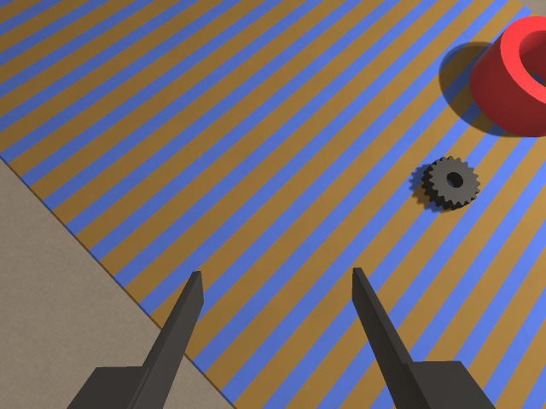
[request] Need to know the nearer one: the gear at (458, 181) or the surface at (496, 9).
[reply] The gear at (458, 181)
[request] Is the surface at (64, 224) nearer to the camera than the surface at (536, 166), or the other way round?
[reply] The surface at (64, 224)
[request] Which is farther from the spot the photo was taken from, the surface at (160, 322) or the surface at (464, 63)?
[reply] The surface at (464, 63)
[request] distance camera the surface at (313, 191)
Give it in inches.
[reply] Approximately 12.7 in
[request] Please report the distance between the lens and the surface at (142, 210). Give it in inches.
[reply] Approximately 11.9 in
